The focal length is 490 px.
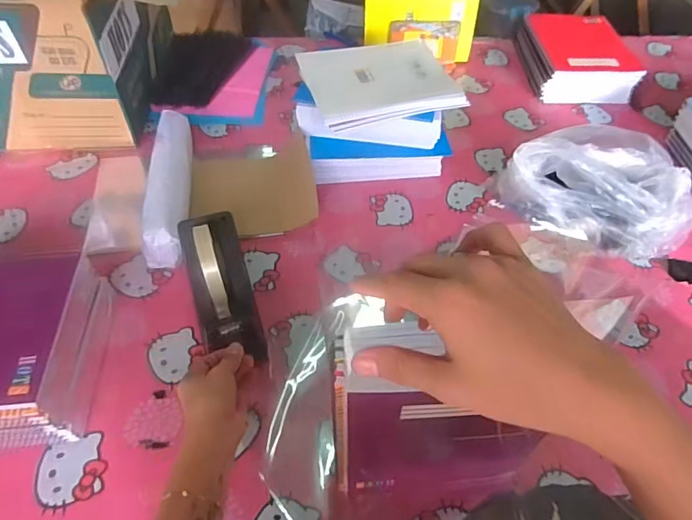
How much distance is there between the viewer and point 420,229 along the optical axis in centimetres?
84.5

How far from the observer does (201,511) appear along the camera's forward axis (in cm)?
44.3

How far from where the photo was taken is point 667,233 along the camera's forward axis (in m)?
0.766

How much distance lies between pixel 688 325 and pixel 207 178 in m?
0.846

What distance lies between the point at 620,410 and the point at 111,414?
0.604m

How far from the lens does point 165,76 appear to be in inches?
42.86

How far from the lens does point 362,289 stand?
290 millimetres

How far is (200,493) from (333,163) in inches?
21.90

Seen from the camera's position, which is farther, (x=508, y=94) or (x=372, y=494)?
(x=508, y=94)

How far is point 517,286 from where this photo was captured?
0.252m

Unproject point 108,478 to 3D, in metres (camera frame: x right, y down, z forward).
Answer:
(-0.274, 0.253, 0.595)

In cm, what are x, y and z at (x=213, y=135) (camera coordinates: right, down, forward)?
(-26.5, -25.4, 100.8)

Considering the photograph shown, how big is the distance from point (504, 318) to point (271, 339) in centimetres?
51.9

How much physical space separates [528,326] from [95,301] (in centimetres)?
60.9

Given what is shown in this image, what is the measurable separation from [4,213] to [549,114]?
3.540 ft

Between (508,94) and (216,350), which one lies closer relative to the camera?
(216,350)

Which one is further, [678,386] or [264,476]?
[678,386]

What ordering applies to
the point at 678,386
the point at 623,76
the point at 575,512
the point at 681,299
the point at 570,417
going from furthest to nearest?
the point at 623,76
the point at 681,299
the point at 678,386
the point at 575,512
the point at 570,417

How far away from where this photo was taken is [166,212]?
751 millimetres

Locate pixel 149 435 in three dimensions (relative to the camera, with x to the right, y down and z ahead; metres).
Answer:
(-0.241, 0.215, 0.626)

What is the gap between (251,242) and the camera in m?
0.826

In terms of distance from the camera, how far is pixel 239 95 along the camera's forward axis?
1093 millimetres

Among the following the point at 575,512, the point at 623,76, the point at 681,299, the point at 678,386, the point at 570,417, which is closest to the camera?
the point at 570,417
